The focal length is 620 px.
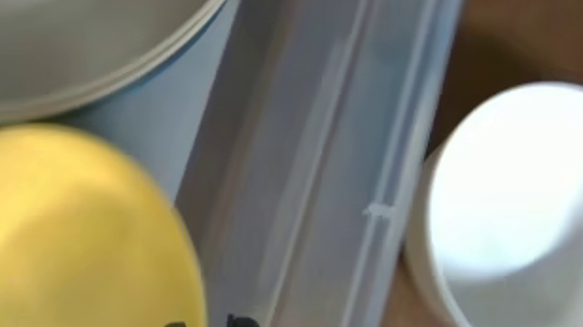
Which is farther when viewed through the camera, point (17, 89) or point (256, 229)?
point (256, 229)

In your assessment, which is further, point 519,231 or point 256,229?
point 519,231

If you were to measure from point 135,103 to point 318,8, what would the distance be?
102 millimetres

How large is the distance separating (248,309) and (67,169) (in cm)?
10.9

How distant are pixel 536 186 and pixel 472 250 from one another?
0.149 ft

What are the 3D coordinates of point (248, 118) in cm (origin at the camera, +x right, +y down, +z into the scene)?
(-2.0, -2.1, 28.1)

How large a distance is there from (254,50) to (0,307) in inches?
6.14

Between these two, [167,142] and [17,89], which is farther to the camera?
[167,142]

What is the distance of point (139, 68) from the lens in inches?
7.36

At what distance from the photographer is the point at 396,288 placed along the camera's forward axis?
11.35 inches

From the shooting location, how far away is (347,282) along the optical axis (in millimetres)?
147

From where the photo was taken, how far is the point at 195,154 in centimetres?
27.0

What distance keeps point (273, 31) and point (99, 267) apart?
14.0cm

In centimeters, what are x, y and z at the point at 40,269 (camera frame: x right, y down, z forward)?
(-9.2, 3.9, 21.7)

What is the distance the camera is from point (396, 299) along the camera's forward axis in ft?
0.943

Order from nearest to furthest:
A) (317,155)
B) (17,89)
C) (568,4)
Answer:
1. (17,89)
2. (317,155)
3. (568,4)

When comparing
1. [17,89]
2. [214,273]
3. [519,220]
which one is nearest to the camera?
[17,89]

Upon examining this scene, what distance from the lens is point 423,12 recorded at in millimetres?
162

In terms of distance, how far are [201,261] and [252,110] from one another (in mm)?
72

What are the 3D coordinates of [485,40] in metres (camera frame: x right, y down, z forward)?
(0.096, -0.062, 0.325)

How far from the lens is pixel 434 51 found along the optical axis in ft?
0.522

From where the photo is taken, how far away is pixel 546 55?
0.334 m

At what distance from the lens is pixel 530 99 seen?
27.2 cm
